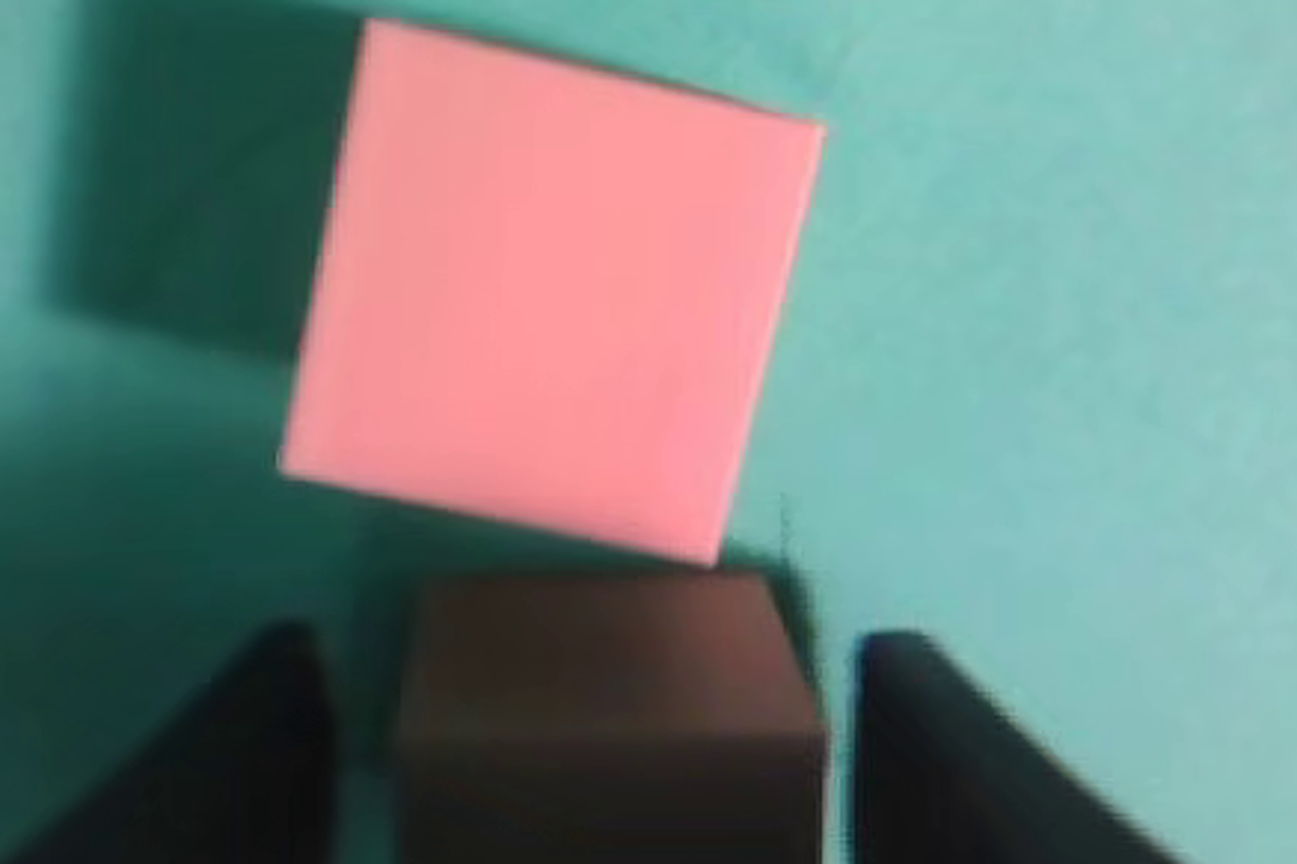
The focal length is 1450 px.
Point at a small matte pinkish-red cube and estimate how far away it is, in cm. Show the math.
Position in the image: (562, 244)
Edge pixels: (325, 245), (769, 340)
Span in pixels = √((769 - 325)² + (340 - 245)²) = 454 px
Real span ≈ 3.0 cm
Depth = focal length · real span / span in pixels = 1450 · 3.0 / 454 = 9.6 cm
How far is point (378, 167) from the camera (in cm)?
9.3
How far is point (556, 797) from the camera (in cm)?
9.9
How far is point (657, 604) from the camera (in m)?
0.120
